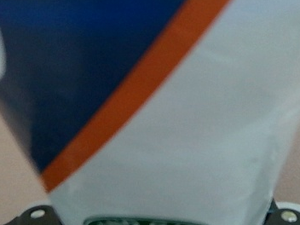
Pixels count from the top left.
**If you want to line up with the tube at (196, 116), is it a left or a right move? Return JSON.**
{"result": "right"}

